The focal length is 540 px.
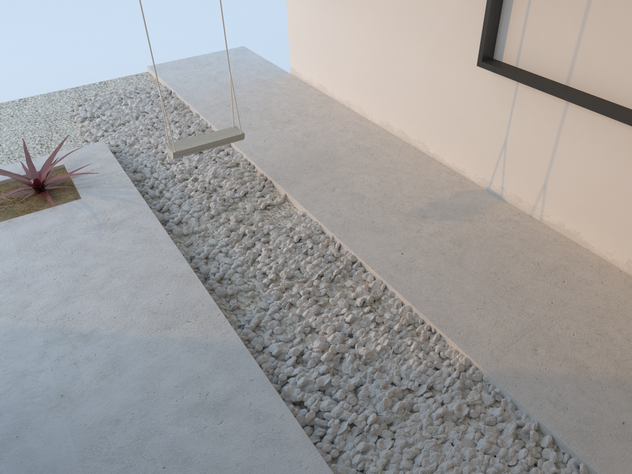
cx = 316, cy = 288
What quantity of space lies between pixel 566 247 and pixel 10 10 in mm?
11379

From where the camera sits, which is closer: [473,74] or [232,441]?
[232,441]

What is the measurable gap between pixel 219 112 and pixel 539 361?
3333 mm

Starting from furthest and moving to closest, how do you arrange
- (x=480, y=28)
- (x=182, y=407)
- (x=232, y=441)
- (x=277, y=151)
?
(x=277, y=151)
(x=480, y=28)
(x=182, y=407)
(x=232, y=441)

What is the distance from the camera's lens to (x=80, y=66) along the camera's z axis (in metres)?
7.70

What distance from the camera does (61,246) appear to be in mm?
3058

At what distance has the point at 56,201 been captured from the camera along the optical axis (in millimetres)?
3481

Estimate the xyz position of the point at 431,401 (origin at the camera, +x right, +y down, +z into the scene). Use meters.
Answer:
(0.48, 0.47, 2.27)

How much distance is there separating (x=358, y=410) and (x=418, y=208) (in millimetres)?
1545

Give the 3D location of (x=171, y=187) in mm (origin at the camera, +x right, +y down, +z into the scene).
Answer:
(-975, -677, 3670)

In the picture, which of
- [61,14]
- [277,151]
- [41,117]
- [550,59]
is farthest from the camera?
[61,14]

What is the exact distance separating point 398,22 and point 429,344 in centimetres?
231

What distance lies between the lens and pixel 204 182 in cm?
375

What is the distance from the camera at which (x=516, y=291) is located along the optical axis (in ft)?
8.98

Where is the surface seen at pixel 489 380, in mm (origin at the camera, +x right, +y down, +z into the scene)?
(747, 396, 2344)

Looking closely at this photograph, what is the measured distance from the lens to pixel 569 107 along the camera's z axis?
2.76 metres

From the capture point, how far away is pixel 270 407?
2.17 metres

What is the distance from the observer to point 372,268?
2.91 metres

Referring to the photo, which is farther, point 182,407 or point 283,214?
point 283,214

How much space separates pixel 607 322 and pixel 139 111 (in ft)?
13.0

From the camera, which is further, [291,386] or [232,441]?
[291,386]

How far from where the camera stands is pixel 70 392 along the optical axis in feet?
7.42

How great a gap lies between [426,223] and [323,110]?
5.87 ft
